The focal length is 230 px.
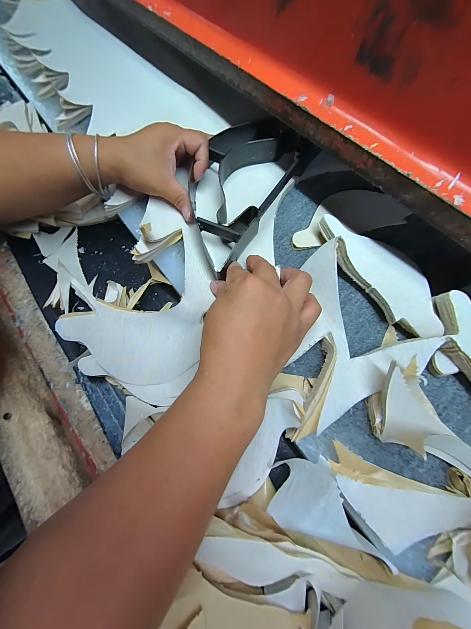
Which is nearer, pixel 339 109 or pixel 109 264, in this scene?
pixel 339 109

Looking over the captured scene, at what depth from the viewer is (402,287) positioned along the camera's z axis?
0.239 m

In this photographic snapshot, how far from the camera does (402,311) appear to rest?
226mm

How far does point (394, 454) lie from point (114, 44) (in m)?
0.764

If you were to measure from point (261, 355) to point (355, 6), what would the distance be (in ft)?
0.895

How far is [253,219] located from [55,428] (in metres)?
0.287

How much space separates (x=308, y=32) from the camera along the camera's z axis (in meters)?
0.213

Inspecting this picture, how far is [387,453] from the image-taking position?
0.675 feet

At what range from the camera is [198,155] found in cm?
27.8

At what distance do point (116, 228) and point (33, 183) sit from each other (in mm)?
108

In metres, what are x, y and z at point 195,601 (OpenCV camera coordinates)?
(-0.028, 0.200, 0.164)

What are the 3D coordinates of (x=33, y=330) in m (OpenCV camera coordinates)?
(-0.242, 0.020, 0.281)

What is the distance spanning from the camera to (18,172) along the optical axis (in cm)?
24.6

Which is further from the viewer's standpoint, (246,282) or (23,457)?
(23,457)

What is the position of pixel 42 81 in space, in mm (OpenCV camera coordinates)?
(-323, -390, 392)

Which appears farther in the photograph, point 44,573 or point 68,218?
point 68,218

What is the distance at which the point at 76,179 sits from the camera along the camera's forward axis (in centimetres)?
27.0

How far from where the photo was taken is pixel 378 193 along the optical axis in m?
0.296

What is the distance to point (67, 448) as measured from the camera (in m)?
0.221

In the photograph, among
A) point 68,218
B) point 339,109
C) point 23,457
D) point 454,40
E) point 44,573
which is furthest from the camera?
point 68,218

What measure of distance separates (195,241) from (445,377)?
297 mm

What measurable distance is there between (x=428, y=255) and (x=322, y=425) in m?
0.225

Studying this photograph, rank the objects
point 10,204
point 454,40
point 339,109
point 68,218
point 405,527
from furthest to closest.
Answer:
point 68,218 → point 10,204 → point 339,109 → point 405,527 → point 454,40
